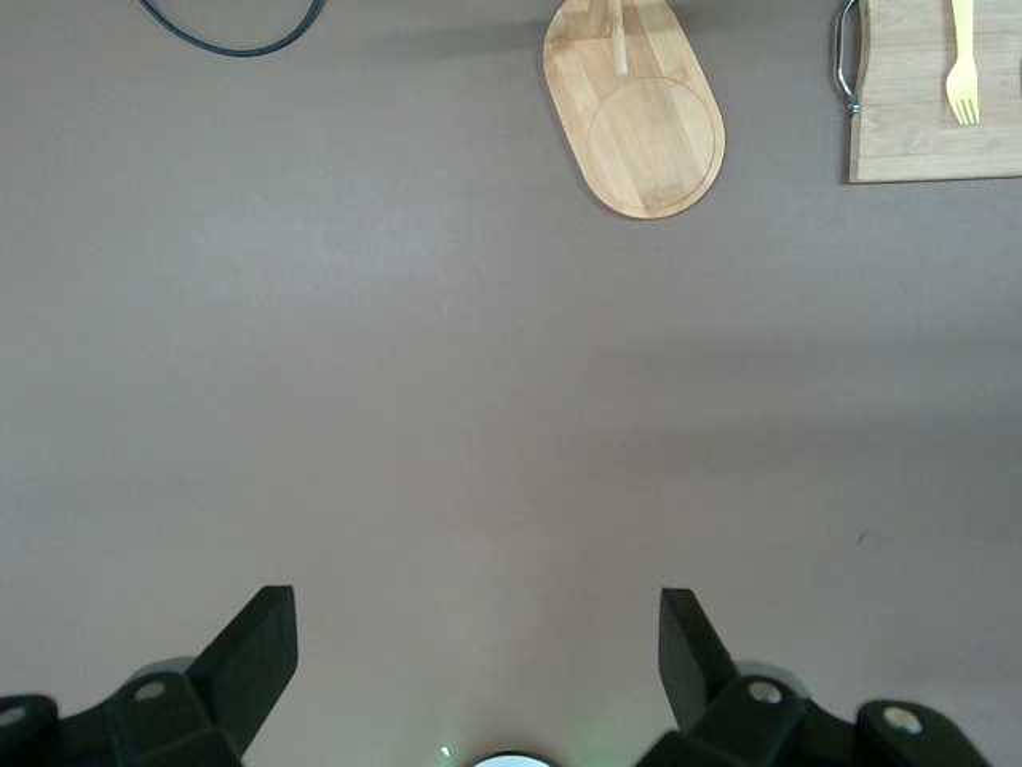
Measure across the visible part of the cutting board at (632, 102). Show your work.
Real span ≈ 13.7 cm
Edge pixels: (565, 129), (703, 74)
Apparent span = √((703 − 565)² + (129 − 74)²) = 149 px
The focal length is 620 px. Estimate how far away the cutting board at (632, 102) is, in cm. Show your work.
Distance from the camera = focal length × real span / apparent span = 620 × 13.7 / 149 = 57.0 cm
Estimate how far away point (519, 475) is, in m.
0.652
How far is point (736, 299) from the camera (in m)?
0.613
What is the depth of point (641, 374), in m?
0.629
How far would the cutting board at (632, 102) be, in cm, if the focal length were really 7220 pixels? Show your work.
Distance from the camera = focal length × real span / apparent span = 7220 × 13.7 / 149 = 663.9 cm
